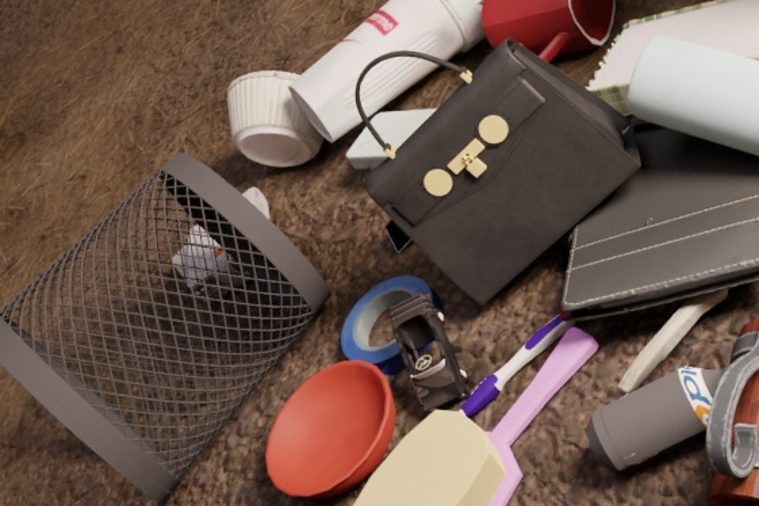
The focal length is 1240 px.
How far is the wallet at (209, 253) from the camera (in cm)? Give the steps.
Edges: (257, 187), (188, 288)
Actual span ≈ 12.5 cm
Span in pixels = √((257 − 188)² + (288 − 187)²) = 122 px
Depth = focal length × actual span ÷ span in pixels = 1240 × 12.5 ÷ 122 = 127.0 cm
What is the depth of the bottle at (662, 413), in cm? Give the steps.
Edges: (588, 440), (721, 373)
Actual span ≈ 9.8 cm
Span in pixels = √((721 − 588)² + (440 − 373)²) = 149 px
Depth = focal length × actual span ÷ span in pixels = 1240 × 9.8 ÷ 149 = 81.6 cm
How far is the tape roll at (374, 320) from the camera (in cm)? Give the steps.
Edges: (411, 275), (363, 361)
Actual span ≈ 8.4 cm
Span in pixels = √((411 − 363)² + (361 − 275)²) = 98 px
Depth = focal length × actual span ÷ span in pixels = 1240 × 8.4 ÷ 98 = 106.3 cm
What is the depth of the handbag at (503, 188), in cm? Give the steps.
Edges: (569, 76), (398, 249)
Actual span ≈ 18.9 cm
Span in pixels = √((569 − 398)² + (249 − 76)²) = 243 px
Depth = focal length × actual span ÷ span in pixels = 1240 × 18.9 ÷ 243 = 96.4 cm
